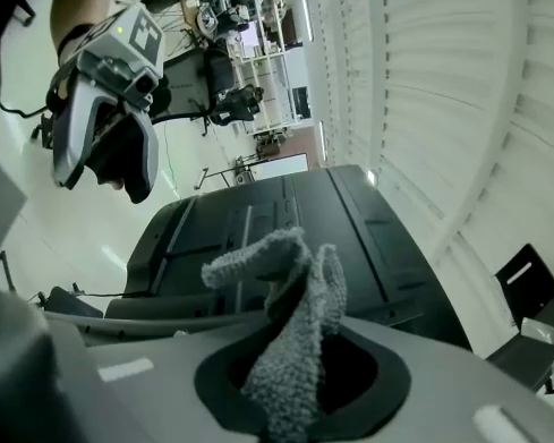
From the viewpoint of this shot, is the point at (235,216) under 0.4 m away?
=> Yep
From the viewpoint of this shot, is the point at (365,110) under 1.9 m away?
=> Nope
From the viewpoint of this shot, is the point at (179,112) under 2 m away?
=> Yep
